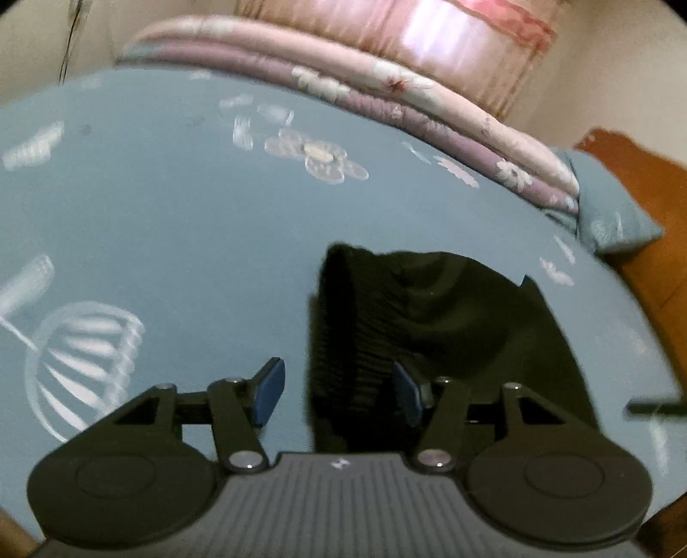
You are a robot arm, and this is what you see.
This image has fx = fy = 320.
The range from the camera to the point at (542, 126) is 1.86 metres.
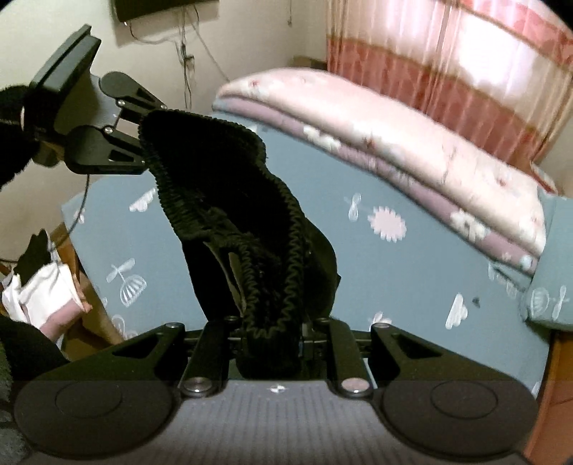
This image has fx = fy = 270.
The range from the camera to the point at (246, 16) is 1.47 metres.
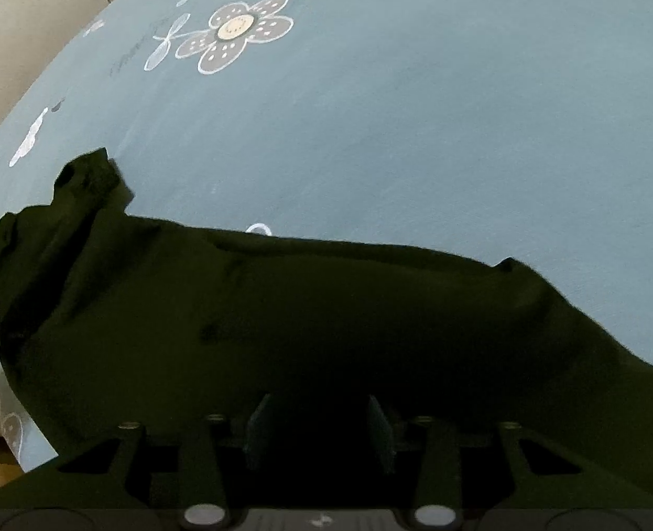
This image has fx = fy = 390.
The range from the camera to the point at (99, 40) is 0.61 metres.
